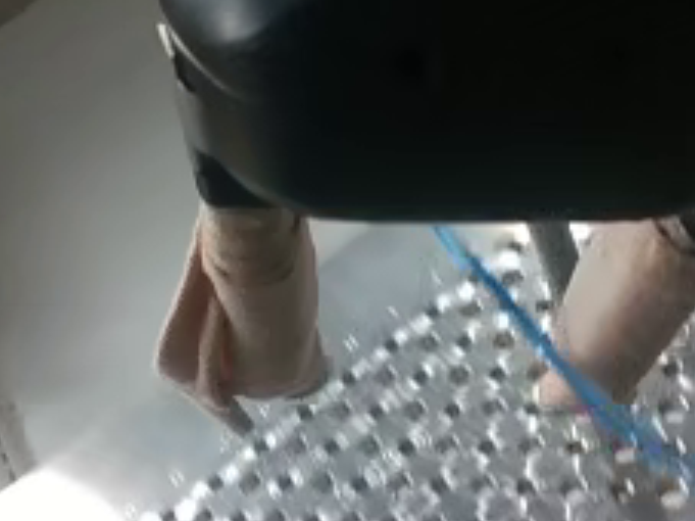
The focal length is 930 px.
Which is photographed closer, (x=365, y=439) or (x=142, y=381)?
(x=365, y=439)

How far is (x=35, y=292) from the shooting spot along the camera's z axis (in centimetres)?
162.1

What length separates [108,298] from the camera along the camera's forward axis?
1545 millimetres

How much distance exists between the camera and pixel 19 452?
4.603 feet

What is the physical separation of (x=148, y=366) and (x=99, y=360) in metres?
0.098

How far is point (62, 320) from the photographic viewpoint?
155.3cm

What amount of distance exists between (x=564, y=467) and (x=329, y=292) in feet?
0.411

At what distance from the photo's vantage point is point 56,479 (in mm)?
359

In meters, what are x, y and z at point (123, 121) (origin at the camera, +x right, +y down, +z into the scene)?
(-0.439, -0.273, 1.875)

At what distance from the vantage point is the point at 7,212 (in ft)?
5.944

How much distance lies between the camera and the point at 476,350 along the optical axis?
323mm

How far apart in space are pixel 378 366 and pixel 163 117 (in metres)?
1.570

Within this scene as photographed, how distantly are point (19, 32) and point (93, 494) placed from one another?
2188mm

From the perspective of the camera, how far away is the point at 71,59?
83.70 inches

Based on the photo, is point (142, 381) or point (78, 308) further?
point (78, 308)

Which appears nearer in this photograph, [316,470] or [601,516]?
[601,516]

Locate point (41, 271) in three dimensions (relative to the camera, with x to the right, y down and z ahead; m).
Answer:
(-0.533, 0.020, 1.654)

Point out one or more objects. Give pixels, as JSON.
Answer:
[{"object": "blue cable", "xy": [580, 384]}]
